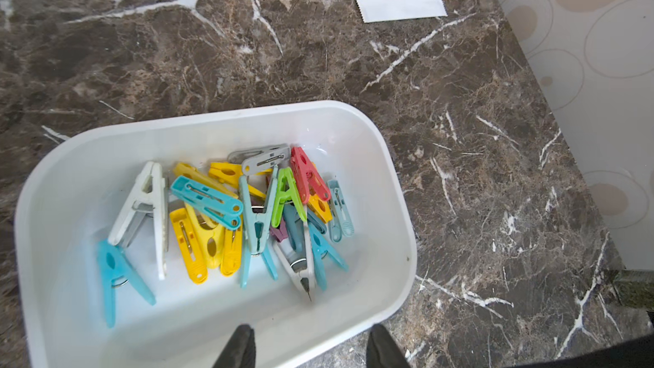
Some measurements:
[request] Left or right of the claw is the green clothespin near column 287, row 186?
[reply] left
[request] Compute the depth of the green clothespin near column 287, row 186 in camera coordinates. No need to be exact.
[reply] 252 mm
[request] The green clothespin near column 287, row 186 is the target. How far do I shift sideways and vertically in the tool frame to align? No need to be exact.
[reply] left by 20 mm, down by 30 mm
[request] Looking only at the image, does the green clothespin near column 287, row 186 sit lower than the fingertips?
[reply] no
